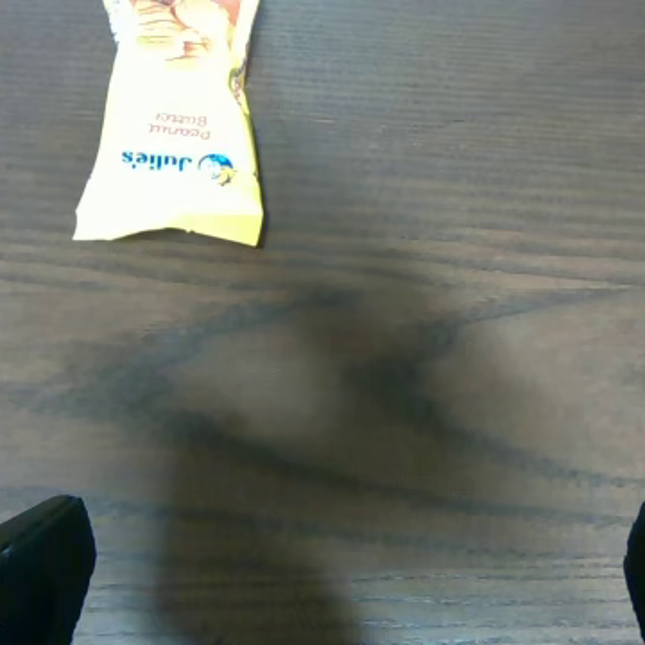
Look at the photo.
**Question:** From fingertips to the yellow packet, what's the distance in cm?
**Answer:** I'd put it at 15.4cm.

